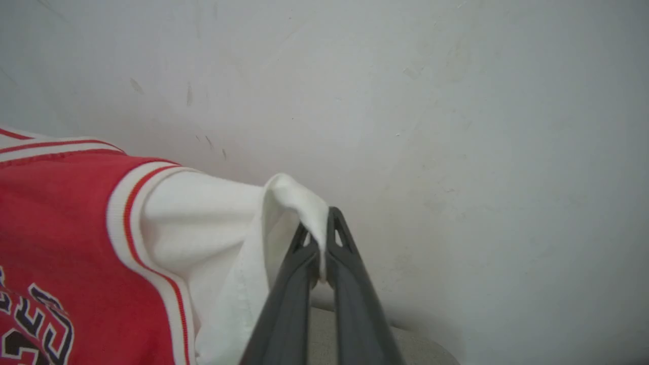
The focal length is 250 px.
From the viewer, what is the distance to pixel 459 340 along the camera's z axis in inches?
19.69

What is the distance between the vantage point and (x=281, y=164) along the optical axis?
292mm

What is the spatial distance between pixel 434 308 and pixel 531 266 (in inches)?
6.90

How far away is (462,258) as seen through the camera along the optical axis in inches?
13.45

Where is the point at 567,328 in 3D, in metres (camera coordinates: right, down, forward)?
(0.433, 0.260, 0.415)

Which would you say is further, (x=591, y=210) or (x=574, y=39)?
(x=591, y=210)

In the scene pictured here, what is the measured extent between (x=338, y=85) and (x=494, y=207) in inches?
8.67

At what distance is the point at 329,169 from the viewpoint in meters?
0.285

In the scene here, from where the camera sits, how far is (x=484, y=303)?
0.402 meters

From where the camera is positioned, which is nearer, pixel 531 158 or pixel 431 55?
pixel 431 55

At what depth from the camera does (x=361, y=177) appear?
28.4 cm

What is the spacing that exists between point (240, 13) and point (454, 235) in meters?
0.335

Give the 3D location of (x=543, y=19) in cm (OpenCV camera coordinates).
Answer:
(16.2, -11.9, 17.3)

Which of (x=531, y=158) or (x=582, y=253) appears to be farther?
(x=582, y=253)

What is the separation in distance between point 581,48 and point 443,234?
224 millimetres

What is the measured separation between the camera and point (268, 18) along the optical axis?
0.670ft

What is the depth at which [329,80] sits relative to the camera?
0.225m

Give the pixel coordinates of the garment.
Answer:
(56, 213)
